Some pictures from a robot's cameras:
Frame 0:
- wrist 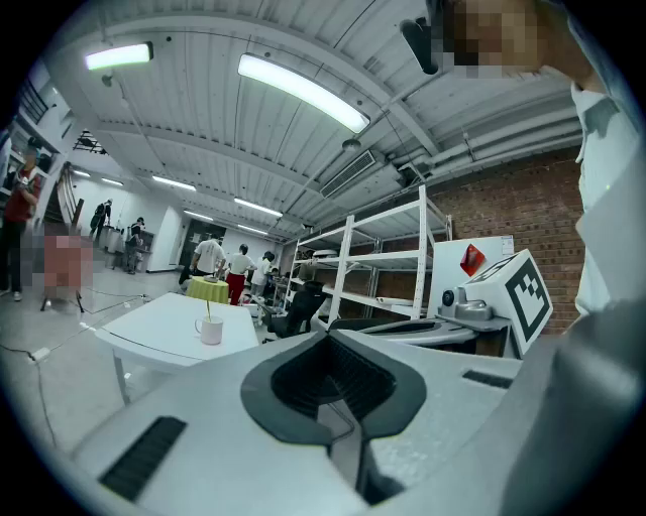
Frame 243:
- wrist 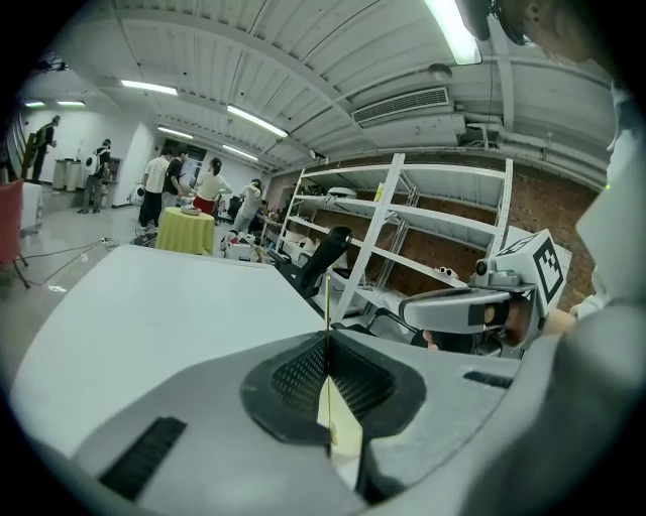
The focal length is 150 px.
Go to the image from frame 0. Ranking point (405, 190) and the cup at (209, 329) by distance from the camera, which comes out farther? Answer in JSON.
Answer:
{"estimate": "point (405, 190)"}
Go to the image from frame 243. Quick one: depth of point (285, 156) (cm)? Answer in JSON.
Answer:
{"estimate_cm": 459}
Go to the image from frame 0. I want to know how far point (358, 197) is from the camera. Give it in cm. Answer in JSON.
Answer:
{"estimate_cm": 249}
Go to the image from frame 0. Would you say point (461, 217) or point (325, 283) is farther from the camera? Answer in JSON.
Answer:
{"estimate": "point (325, 283)"}
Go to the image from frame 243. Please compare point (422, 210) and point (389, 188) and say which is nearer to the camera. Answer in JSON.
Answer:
{"estimate": "point (422, 210)"}
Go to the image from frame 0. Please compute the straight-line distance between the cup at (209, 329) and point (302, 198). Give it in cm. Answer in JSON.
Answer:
{"estimate_cm": 353}
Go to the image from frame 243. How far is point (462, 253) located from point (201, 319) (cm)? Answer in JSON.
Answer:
{"estimate_cm": 204}
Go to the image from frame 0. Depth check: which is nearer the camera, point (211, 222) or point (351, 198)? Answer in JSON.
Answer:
{"estimate": "point (351, 198)"}
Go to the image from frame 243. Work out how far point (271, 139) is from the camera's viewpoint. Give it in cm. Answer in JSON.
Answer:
{"estimate_cm": 360}
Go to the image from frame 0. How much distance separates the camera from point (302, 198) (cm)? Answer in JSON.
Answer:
{"estimate_cm": 354}
